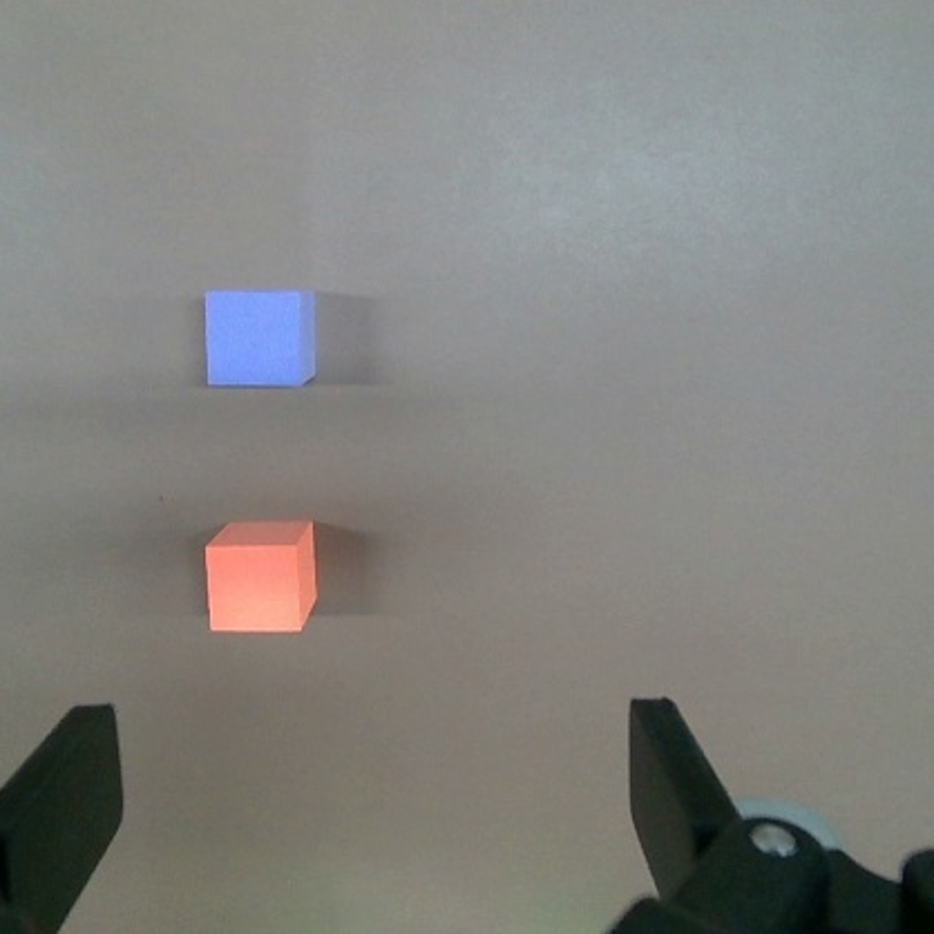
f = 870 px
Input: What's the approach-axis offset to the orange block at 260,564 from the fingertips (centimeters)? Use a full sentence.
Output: Depth-wise, along the approach, the orange block at 260,564 lies in front of the fingers by 40.3 centimeters.
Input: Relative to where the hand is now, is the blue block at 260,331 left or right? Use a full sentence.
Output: From the hand's current position, the blue block at 260,331 is to the left.
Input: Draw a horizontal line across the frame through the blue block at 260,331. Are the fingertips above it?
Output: No.
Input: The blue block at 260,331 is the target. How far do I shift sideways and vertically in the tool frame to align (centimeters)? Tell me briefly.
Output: Shift 9.4 centimeters left and 5.9 centimeters up.
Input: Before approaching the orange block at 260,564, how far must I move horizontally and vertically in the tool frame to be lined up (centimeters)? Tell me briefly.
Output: Shift 10.0 centimeters left and 9.6 centimeters down.
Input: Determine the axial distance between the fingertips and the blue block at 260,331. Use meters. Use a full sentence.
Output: Depth-wise, along the approach, the blue block at 260,331 lies in front of the fingers by 0.394 meters.
